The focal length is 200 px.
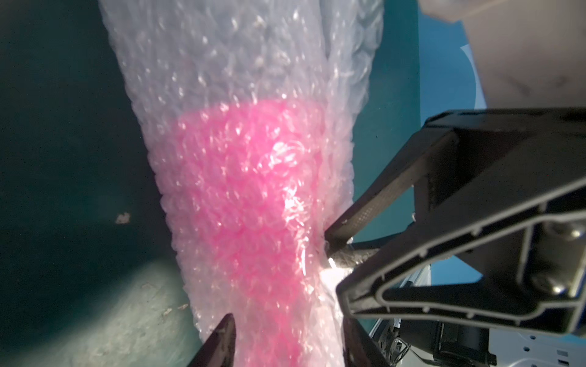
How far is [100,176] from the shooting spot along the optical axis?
100 mm

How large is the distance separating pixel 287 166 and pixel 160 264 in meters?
0.10

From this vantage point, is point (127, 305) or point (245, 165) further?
point (127, 305)

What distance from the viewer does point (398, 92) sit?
14.88 inches

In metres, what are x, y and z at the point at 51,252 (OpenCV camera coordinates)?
(-0.105, 0.026, 0.090)

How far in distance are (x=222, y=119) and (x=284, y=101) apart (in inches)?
0.91

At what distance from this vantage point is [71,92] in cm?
9.3

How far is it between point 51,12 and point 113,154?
0.06 m

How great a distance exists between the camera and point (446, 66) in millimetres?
451

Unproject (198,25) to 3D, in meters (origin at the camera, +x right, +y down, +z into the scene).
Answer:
(-0.029, -0.048, 0.064)

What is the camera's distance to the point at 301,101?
6.9 cm

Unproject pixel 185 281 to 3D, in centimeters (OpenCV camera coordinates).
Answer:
(-6.4, 5.2, 12.5)

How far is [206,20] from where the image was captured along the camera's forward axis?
6.2 cm

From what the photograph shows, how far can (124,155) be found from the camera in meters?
0.11

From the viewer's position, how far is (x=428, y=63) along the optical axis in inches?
18.25

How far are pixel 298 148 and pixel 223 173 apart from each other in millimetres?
33

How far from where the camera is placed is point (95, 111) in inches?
3.87

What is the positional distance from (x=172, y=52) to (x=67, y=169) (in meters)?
0.07

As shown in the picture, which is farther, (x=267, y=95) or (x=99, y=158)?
(x=99, y=158)

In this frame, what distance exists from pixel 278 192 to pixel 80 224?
97 millimetres

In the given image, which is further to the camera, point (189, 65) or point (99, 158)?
point (99, 158)
